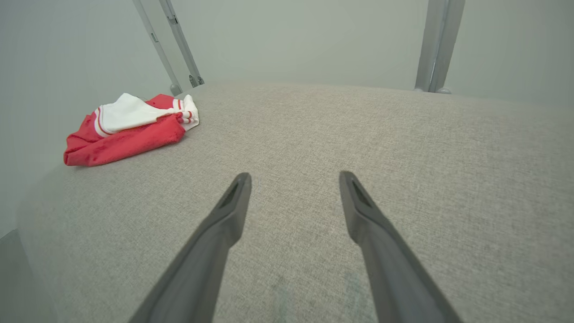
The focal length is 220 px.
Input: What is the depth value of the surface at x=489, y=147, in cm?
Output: 21.1 cm.
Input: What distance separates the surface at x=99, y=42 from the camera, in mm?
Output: 771 mm.
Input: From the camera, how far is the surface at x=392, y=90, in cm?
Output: 36.7 cm.
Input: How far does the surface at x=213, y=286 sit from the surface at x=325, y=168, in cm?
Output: 17.7 cm.
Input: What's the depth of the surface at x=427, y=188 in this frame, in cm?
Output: 18.7 cm.
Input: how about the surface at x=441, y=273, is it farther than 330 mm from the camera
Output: No.
